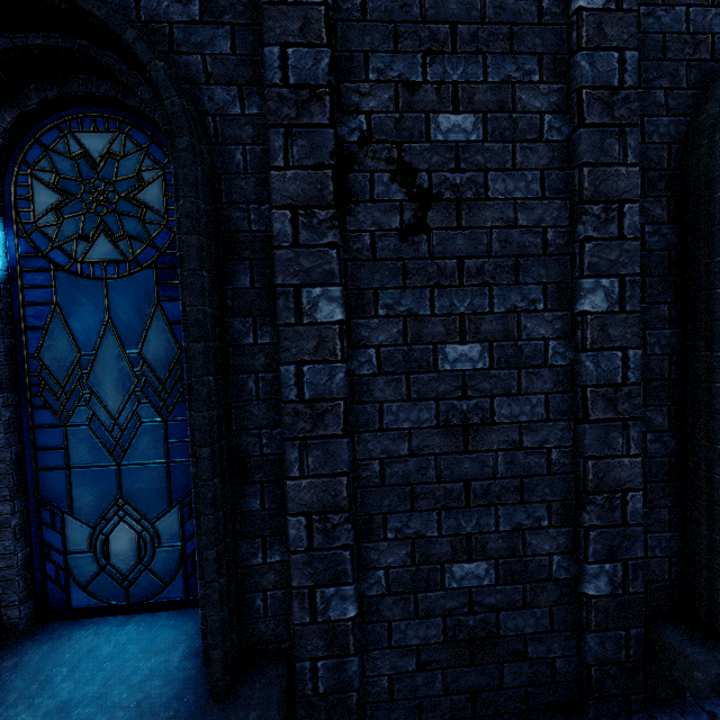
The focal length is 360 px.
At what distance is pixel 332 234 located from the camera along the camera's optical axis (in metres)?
2.26

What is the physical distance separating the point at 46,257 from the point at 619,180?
3.99 metres

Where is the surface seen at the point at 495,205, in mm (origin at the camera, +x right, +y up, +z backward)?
(900, 1027, -2391)

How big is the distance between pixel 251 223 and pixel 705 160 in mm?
2930

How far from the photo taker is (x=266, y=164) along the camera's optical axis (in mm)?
2279

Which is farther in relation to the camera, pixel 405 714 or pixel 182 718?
pixel 405 714

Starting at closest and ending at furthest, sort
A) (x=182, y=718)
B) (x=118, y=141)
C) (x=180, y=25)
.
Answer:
1. (x=182, y=718)
2. (x=180, y=25)
3. (x=118, y=141)

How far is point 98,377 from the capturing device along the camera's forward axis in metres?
2.64

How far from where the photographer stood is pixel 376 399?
2.39m

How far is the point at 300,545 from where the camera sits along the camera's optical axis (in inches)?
91.4

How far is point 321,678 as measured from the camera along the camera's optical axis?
2367 mm

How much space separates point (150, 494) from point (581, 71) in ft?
13.7

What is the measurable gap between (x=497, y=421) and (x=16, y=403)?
342cm

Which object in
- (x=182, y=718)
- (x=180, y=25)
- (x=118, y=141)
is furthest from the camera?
(x=118, y=141)

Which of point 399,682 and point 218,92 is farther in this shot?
point 399,682

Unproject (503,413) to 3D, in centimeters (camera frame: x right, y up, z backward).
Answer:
(98, -36, -245)

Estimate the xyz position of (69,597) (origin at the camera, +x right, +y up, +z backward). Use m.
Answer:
(-2.17, -1.78, -2.69)

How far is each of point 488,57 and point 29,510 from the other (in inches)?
177

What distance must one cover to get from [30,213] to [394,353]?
2.77 metres

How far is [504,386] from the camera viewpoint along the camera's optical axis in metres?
2.44

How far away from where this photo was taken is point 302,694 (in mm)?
2361

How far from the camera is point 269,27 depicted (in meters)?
2.19
